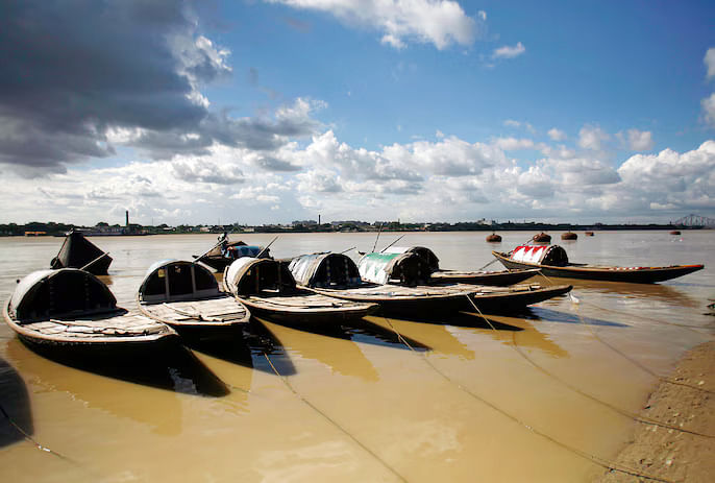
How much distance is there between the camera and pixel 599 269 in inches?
987

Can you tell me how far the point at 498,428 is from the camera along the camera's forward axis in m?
7.07

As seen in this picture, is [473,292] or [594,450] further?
[473,292]

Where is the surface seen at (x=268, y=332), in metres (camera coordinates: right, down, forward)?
(-3.43, 3.49, 14.12)

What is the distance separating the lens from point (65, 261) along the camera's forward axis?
2902 centimetres

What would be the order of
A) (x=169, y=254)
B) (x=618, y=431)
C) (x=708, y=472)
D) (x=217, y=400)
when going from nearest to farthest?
(x=708, y=472) < (x=618, y=431) < (x=217, y=400) < (x=169, y=254)

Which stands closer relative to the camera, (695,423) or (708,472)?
(708,472)

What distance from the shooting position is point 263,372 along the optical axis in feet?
32.7

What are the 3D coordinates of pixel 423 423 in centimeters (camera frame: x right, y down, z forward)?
(131, 358, 725)

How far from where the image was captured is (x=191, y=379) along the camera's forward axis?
31.0ft

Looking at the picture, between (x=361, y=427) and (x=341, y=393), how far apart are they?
1597 mm

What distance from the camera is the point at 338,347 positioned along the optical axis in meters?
12.2

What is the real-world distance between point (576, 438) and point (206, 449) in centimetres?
670

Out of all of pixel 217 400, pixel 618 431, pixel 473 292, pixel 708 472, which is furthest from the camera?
pixel 473 292

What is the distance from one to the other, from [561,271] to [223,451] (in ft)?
86.8

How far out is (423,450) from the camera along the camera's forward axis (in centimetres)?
638

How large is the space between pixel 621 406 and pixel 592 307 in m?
12.0

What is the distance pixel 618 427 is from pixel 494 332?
6.83 metres

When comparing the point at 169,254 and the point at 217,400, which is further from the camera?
the point at 169,254

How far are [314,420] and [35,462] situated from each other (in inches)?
185

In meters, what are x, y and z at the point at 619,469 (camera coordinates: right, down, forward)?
(4.16, 3.62, 5.83)

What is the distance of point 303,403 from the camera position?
8172 millimetres

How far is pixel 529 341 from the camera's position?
41.8 feet
